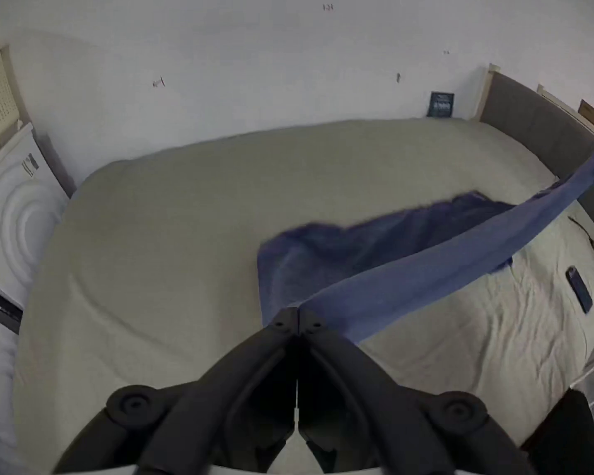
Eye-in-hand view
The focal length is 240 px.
Operator: Which is nearer in depth, pixel 498,172 or pixel 131,271?
Robot: Pixel 131,271
Operator: does pixel 239,189 sit closer to the lens than pixel 222,156 does
Write 1 for yes and 0 for no.
Robot: 1
Operator: How far back from pixel 95,256 is pixel 220,35 along the optical axis in millimeters?
Robot: ~104 millimeters
Operator: Tell me how far into the scene pixel 461,173 sits, measured from the camera. (in millimeters)
Robot: ~619 millimeters
Operator: Now find how far pixel 131,271 is from pixel 239,189. (in millimeters)
Robot: ~339 millimeters
Operator: Report the point-to-point distance between pixel 95,256 and pixel 220,35. (in millimeters)
Robot: ~784 millimeters
